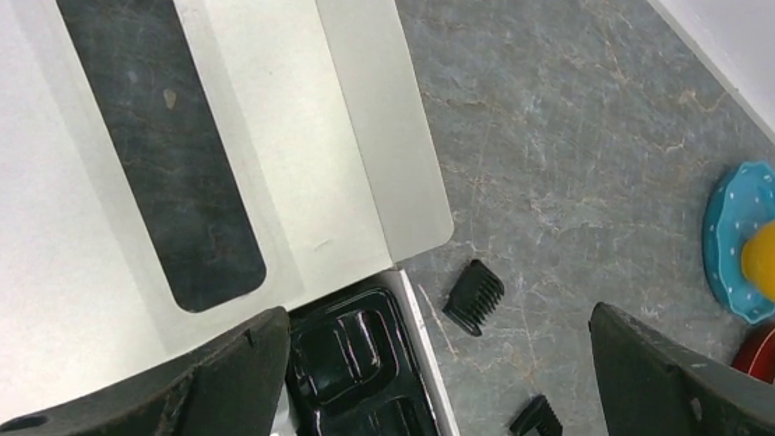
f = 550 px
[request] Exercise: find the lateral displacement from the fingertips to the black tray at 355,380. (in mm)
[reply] Around 51 millimetres left.
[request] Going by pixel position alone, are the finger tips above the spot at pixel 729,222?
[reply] No.
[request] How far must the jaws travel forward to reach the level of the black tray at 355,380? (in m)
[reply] 0.065 metres from the fingertips.
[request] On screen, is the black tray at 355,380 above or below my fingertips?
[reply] In the frame, the black tray at 355,380 is below the fingertips.
